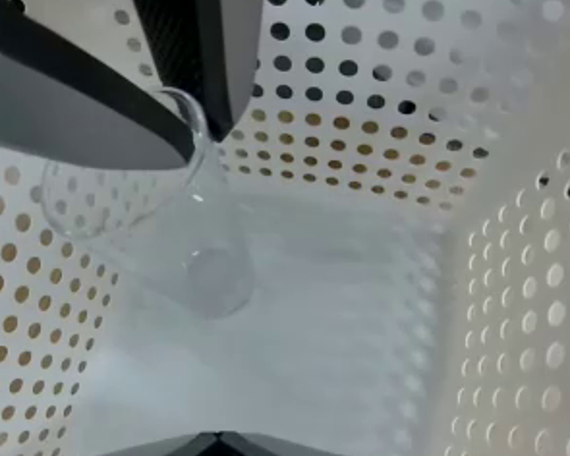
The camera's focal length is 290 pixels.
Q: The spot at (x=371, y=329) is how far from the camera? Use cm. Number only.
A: 19.9
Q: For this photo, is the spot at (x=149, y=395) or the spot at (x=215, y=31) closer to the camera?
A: spot at (x=215, y=31)
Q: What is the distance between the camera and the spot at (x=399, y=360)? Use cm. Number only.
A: 18.9
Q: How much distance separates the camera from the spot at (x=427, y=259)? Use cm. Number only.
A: 21.7
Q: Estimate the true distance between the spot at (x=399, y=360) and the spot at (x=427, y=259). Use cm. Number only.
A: 7.7
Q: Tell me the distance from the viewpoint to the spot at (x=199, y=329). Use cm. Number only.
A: 18.7
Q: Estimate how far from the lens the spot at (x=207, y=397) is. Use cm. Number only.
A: 16.6
